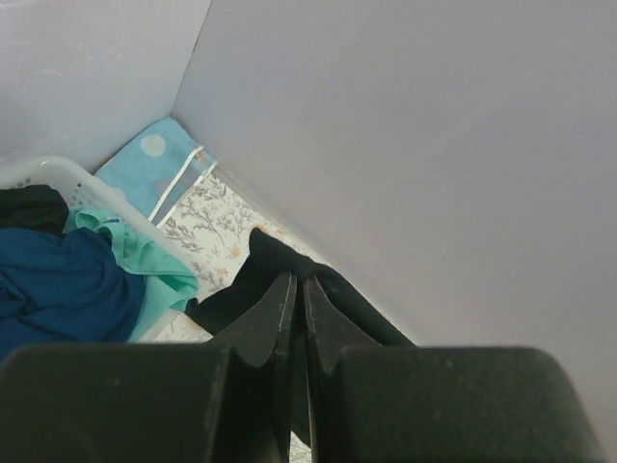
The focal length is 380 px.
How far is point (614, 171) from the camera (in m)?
0.469
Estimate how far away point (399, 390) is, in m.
0.032
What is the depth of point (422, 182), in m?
0.596
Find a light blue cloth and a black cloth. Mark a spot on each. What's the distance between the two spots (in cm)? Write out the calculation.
Light blue cloth: pixel (161, 163), depth ≈ 66.5 cm
Black cloth: pixel (37, 207), depth ≈ 47.5 cm
Gap in the image plane ≈ 12.8 cm
Depth gap = 66.5 − 47.5 = 19.0 cm
Total distance = √(gap in the image plane² + depth gap²) = √(12.8² + 19.0²) = 22.9 cm
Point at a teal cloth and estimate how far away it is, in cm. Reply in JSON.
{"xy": [172, 285], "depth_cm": 49.6}
